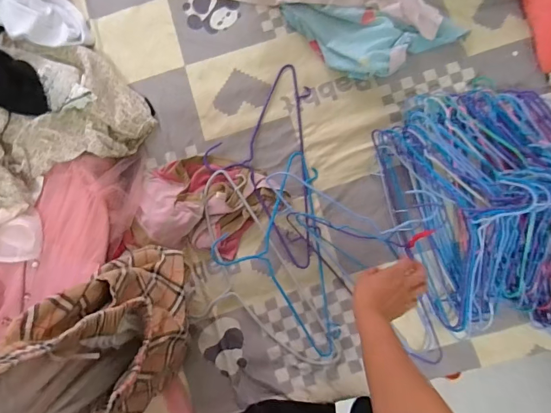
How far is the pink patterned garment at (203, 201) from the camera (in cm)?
76.2
